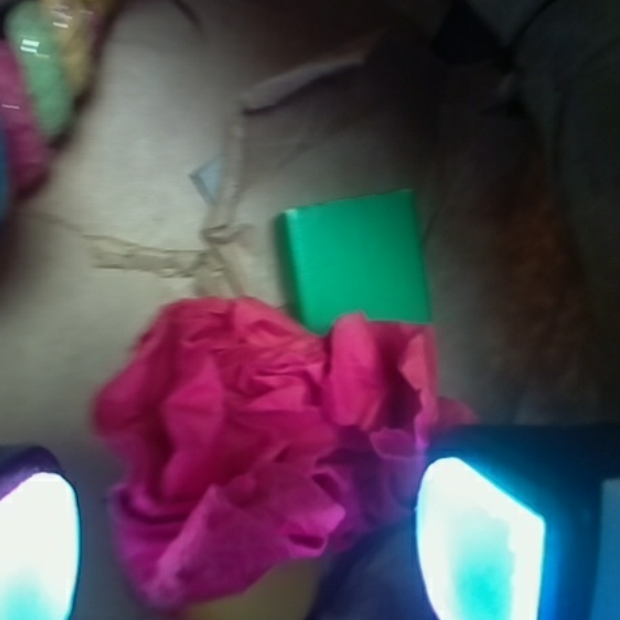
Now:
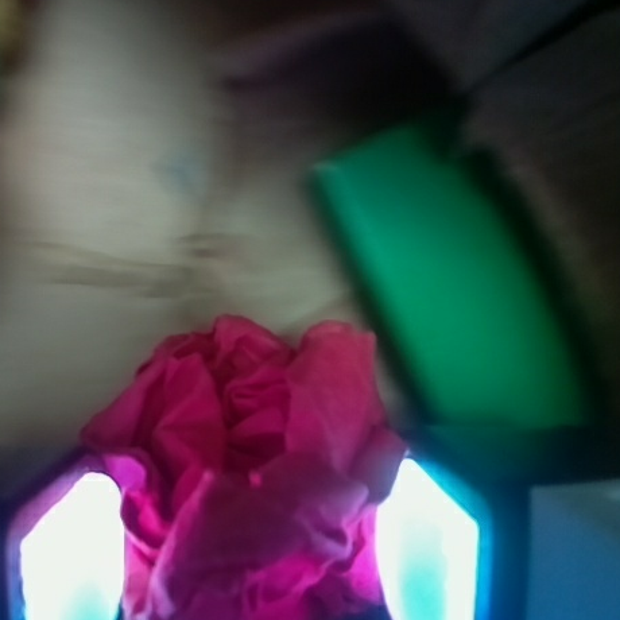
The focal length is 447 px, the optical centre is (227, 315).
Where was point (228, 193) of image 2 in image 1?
[233, 192]
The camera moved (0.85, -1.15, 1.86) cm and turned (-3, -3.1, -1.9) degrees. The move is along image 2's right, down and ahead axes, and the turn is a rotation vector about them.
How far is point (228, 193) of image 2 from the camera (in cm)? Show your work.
Same point in image 1: (233, 192)
Lens distortion: small
Corrected for the turn = (233, 192) rotated by (3, 3.1, 1.9) degrees = (262, 167)
Shift in x = 262 - 228 = 34 px
Pixels from centre = 262 - 227 = 35 px
Depth = (focal length · move right - pixels from centre · move ahead) / shift = (447 · 0.85 - 35 · 1.86) / 34 = (379.95 - 65.1) / 34 = 314.85 / 34 = 9.3 cm
